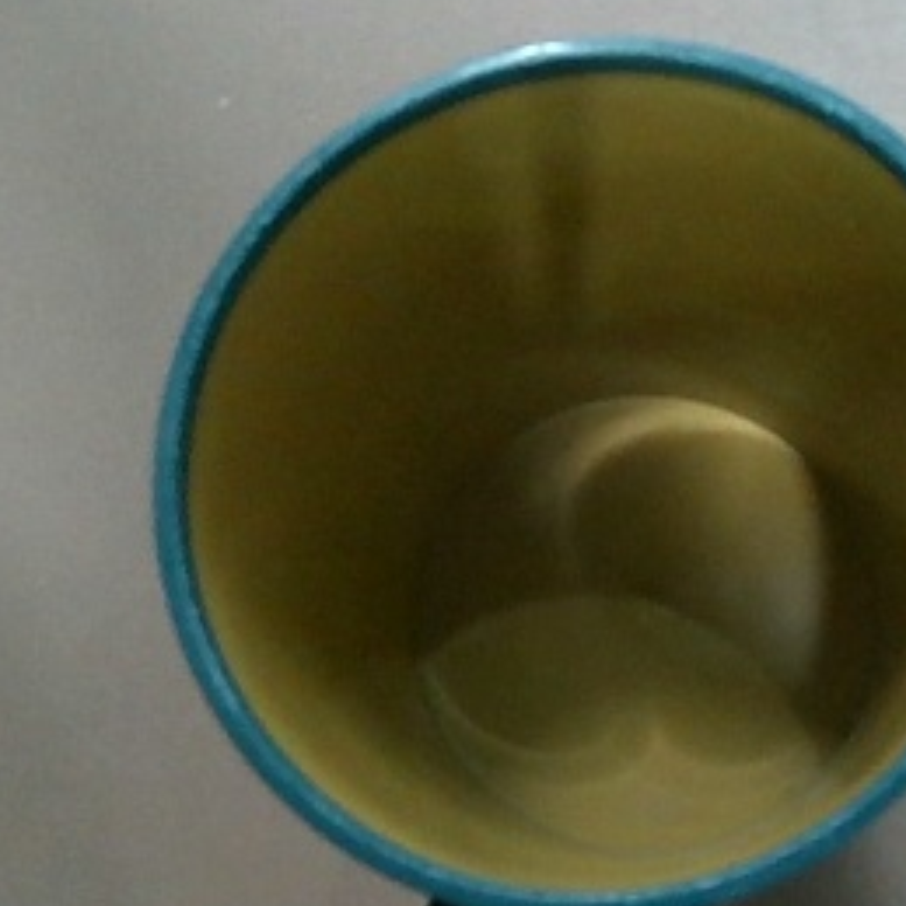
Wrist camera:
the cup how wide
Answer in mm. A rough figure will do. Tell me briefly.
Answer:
Close to 67 millimetres.
